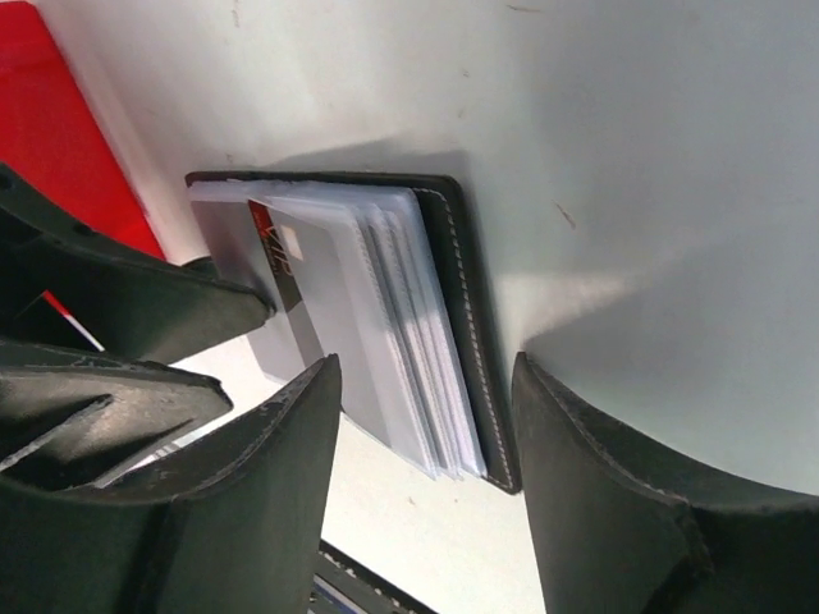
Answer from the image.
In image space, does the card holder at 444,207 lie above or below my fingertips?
above
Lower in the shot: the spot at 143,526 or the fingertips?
the spot at 143,526
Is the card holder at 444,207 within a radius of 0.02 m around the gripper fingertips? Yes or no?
no
